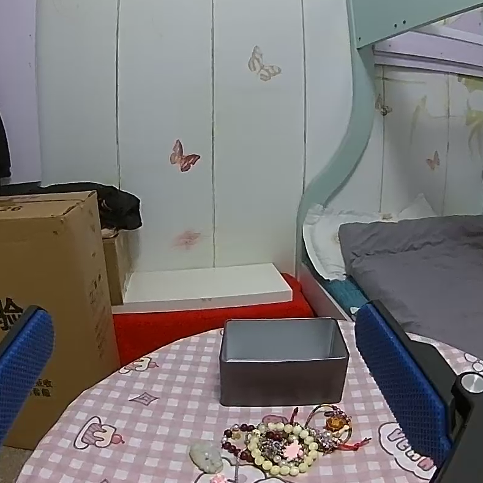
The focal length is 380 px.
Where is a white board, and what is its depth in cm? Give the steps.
Pixel: (258, 57)
Endpoints: (213, 108), (303, 108)
Apparent span = 303 − 213 = 90 px
Actual span ≈ 38.7 cm
Distance from the camera = focal length × actual span ÷ apparent span = 380 × 38.7 ÷ 90 = 163.4 cm
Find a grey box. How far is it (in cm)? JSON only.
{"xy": [272, 362], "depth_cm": 37.1}
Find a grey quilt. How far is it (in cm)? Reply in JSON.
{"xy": [455, 279], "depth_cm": 104.4}
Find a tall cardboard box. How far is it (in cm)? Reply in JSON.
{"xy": [3, 254], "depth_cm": 85.4}
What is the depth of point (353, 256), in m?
1.320
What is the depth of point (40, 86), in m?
1.451
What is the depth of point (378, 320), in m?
0.095
